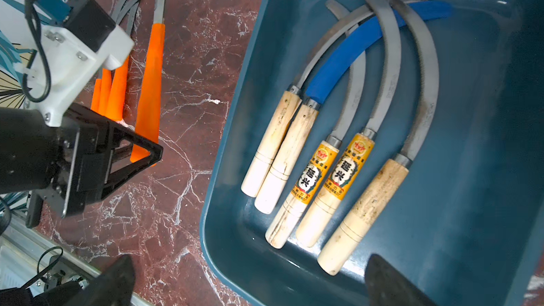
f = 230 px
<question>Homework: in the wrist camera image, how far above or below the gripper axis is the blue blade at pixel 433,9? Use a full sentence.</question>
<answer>In the tool frame, the up-or-down offset from the tool line to the blue blade at pixel 433,9 is 8.9 cm up.</answer>
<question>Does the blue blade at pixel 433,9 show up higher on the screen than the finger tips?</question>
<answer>Yep.</answer>
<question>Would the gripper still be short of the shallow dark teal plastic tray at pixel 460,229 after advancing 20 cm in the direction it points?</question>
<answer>Nope</answer>
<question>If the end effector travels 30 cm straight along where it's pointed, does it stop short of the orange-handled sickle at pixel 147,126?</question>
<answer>Nope</answer>
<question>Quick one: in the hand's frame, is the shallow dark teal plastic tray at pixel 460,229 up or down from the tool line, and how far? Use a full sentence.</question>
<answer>The up/down offset of the shallow dark teal plastic tray at pixel 460,229 from the tool axis, in the gripper frame, is 8.4 cm down.</answer>
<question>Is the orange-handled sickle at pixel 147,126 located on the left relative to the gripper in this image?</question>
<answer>Yep</answer>
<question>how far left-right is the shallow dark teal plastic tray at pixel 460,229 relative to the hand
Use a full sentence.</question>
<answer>The left/right displacement of the shallow dark teal plastic tray at pixel 460,229 relative to the tool tip is 19.9 cm to the right.</answer>
